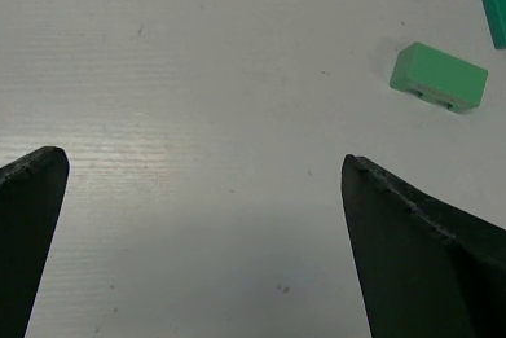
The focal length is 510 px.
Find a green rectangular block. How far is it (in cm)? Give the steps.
Location: (441, 78)
Endpoints: (396, 61), (482, 94)
Size in pixels = sqrt((482 - 396)^2 + (94 - 61)^2) = 92 px
Actual size ≈ 6.4 cm
Depth = focal length * actual size / size in pixels = 510 * 6.4 / 92 = 35.5 cm
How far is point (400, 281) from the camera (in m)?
0.100
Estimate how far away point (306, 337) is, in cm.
35.1
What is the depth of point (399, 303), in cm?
10.1
